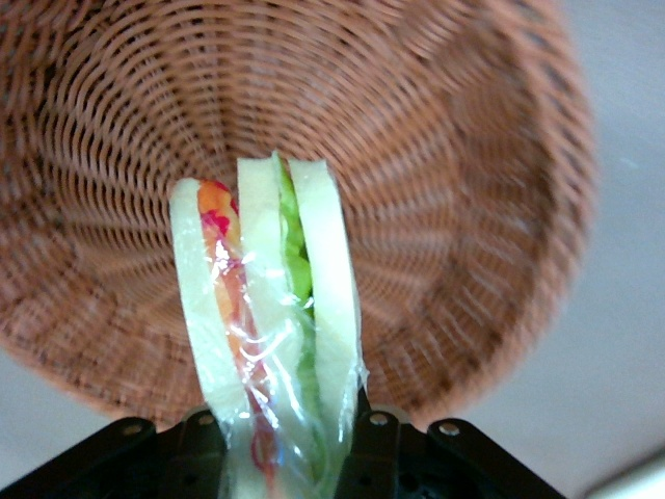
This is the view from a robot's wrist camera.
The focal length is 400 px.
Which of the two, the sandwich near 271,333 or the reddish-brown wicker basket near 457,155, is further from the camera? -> The reddish-brown wicker basket.
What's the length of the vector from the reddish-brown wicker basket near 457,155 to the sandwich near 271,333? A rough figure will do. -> 5 in.
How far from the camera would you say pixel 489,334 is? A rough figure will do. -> 8 in.
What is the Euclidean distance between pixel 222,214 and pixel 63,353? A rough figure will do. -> 7 in.
